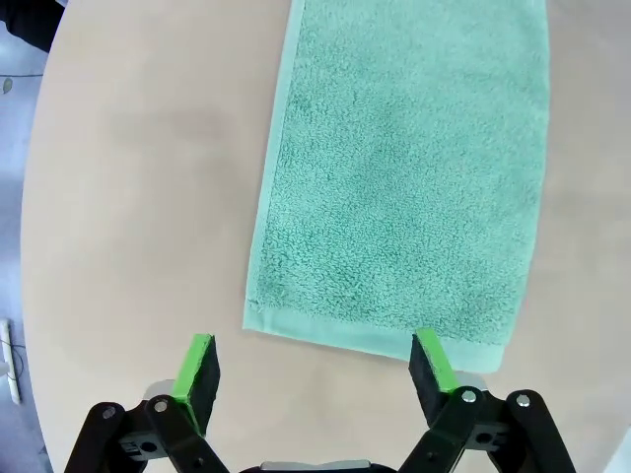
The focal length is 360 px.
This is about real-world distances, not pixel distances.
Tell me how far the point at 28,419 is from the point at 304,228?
218.7cm

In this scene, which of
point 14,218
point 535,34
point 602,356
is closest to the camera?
point 535,34

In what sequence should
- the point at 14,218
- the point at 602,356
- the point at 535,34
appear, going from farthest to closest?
the point at 14,218 → the point at 602,356 → the point at 535,34

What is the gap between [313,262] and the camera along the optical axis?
0.214 meters

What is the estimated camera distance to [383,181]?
0.205 m

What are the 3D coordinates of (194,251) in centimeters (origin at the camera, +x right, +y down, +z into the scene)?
(-7.6, 0.6, 21.8)

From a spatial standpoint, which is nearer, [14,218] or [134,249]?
[134,249]

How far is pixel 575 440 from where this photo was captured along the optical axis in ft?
0.737

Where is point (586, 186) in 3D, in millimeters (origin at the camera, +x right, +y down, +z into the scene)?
(189, -39, 197)

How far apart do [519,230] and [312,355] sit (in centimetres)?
15.6

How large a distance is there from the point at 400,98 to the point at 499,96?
0.217 feet

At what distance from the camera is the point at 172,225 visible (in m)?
0.216

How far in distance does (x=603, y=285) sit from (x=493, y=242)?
0.361ft

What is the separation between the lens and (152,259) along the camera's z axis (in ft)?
0.722

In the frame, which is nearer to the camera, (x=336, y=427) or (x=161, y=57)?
(x=161, y=57)

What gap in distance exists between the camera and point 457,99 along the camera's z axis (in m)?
0.194

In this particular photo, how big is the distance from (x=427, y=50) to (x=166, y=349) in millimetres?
262

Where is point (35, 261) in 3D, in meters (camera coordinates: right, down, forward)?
(-0.227, 0.015, 0.228)

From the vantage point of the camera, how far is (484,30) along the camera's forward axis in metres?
0.186

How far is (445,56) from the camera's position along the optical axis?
19.1 cm

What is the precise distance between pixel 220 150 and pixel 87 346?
0.185 metres

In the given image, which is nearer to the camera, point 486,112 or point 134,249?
point 486,112

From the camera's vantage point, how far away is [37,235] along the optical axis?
0.224 m
